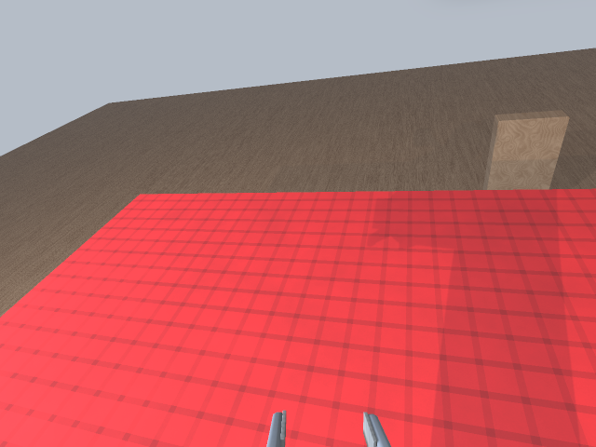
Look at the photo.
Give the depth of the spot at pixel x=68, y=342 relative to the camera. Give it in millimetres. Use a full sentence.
The camera is separated from the spot at pixel x=68, y=342 by 326 mm.
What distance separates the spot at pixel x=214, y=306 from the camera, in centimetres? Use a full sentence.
Seen from the camera, the spot at pixel x=214, y=306 lies at a depth of 33.1 cm.
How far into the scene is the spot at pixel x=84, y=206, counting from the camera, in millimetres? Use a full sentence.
The distance from the camera to the spot at pixel x=84, y=206 is 2534 mm.
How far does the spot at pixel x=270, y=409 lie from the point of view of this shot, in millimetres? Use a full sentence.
Measured from the camera, the spot at pixel x=270, y=409 is 242 mm away.
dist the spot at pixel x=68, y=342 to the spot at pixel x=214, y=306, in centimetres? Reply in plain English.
Straight-line distance, the spot at pixel x=68, y=342 to the spot at pixel x=214, y=306: 14.0 cm.
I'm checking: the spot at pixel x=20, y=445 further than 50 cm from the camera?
no
